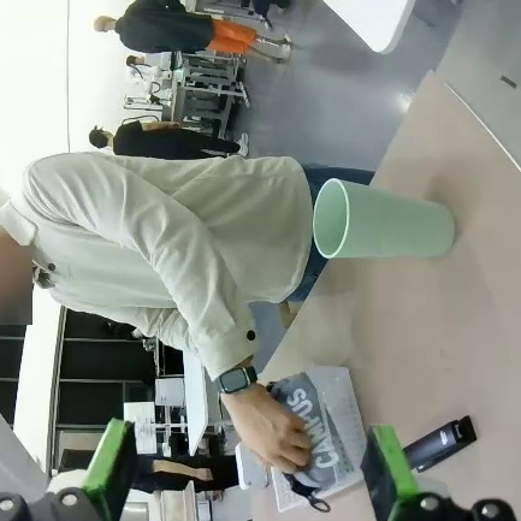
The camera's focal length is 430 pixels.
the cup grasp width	7.4 cm
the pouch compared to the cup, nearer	The cup
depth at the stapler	43.0 cm
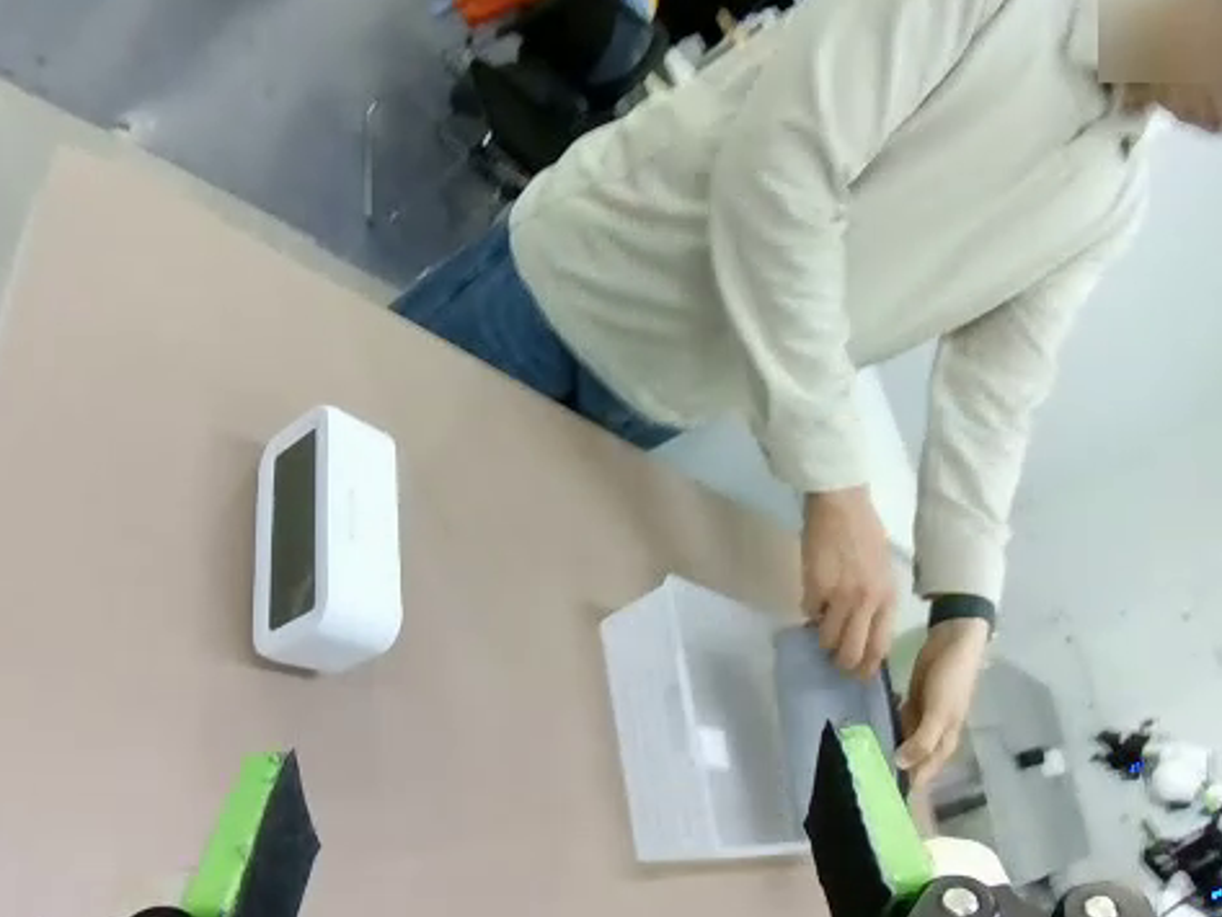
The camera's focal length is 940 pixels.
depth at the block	46.2 cm
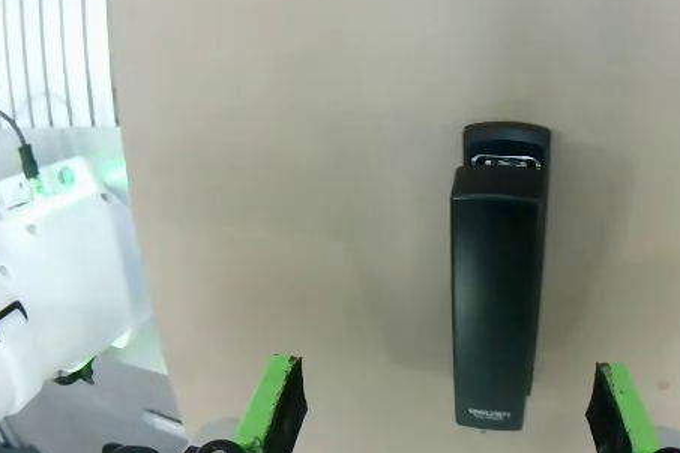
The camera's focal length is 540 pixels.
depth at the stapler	16.6 cm
